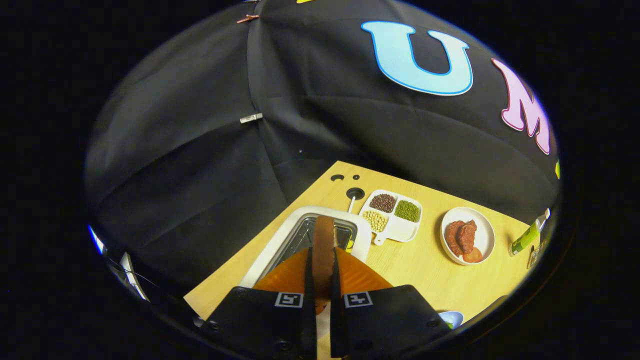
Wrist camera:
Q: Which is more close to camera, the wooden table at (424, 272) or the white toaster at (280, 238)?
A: That would be the white toaster.
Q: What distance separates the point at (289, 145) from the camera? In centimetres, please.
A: 74 cm from the camera.
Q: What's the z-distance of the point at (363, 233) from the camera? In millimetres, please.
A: It's 186 mm away.
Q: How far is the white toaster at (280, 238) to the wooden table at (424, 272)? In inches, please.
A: It's about 12 in.
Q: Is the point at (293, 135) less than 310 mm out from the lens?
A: No.
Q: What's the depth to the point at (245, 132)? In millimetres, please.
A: Depth: 606 mm.
